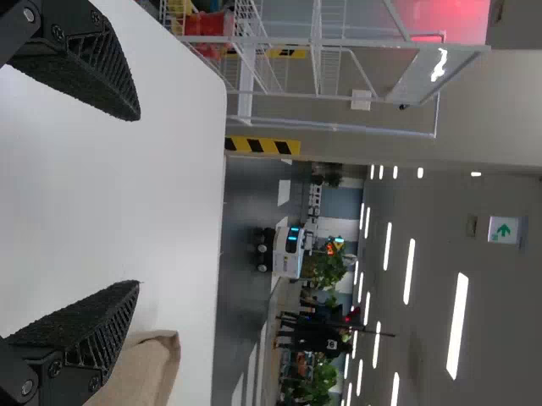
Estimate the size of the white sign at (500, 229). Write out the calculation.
Physical size: about 24.1 cm
Edges: (489, 229), (518, 231)
Apparent size = sqrt((518 - 489)^2 + (231 - 229)^2) = 29 px
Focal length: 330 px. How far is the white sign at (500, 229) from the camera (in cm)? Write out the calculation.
Distance from the camera = focal length * physical size / apparent size = 330 * 24.1 / 29 = 274.2 cm
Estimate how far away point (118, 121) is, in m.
0.325
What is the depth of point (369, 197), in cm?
1007.1
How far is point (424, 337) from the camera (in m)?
5.026
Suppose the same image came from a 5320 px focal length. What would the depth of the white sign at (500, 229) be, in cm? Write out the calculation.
Distance from the camera = focal length * physical size / apparent size = 5320 * 24.1 / 29 = 4421.1 cm
